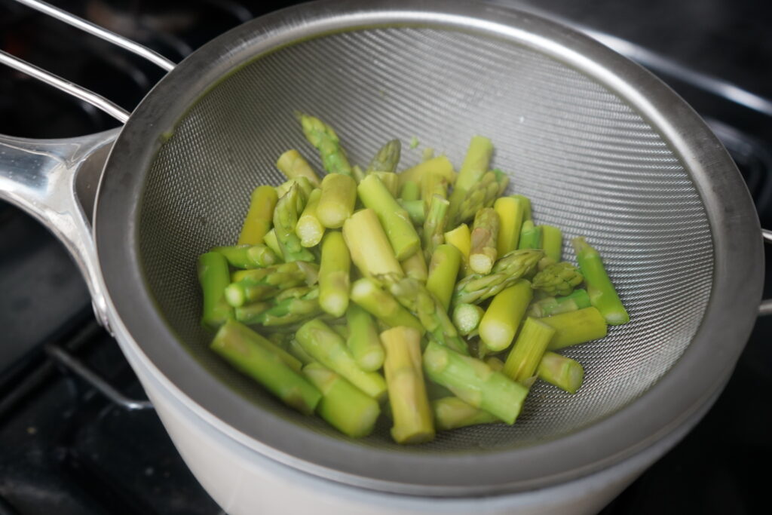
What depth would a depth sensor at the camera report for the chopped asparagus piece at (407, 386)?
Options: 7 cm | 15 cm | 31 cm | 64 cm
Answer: 31 cm
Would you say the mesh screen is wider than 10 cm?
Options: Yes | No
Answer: Yes
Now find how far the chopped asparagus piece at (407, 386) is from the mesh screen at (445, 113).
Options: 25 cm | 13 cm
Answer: 13 cm
